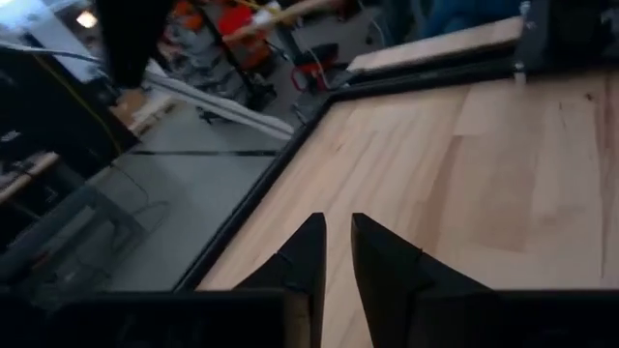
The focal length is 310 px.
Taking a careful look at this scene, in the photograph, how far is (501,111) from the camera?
0.371 m

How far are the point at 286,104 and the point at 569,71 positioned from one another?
9.042 feet

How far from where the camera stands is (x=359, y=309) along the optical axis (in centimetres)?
28.0

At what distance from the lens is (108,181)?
408.1cm

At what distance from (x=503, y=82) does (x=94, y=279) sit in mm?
2869

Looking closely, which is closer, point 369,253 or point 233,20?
point 369,253

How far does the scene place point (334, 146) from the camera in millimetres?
494

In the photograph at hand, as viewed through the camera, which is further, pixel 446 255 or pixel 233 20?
pixel 233 20

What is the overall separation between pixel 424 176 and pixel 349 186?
95 millimetres

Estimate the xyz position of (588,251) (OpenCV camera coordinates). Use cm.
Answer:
(20.3, 5.5, 22.7)

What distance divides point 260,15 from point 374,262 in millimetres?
2572

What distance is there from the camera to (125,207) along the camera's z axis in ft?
10.345

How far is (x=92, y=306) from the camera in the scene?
0.035 metres

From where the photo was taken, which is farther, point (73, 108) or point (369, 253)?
point (73, 108)

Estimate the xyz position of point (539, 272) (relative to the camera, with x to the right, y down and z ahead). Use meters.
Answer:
(0.171, 0.071, 0.233)

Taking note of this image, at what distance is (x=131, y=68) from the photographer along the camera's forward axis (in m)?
0.135

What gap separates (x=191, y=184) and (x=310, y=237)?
2901 mm

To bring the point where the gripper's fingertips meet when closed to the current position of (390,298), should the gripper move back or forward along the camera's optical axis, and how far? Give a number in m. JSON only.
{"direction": "back", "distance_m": 0.040}

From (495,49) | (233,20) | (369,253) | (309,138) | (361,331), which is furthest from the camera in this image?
(233,20)

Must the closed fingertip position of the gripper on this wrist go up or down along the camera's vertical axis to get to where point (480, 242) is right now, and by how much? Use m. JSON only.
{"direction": "down", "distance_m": 0.038}

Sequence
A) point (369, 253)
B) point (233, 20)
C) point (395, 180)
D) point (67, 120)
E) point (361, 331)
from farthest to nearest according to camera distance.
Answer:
point (67, 120)
point (233, 20)
point (395, 180)
point (361, 331)
point (369, 253)

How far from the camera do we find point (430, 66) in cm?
49.5

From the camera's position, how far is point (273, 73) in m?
3.785

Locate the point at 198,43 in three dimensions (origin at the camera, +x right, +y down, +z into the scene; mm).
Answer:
(-1013, -1203, 2791)

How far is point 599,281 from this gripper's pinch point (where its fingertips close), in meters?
0.218

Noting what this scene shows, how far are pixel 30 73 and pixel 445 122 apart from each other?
14.774 feet

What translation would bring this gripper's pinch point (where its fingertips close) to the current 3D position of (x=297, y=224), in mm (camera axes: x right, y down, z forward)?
(-29, 42, 293)
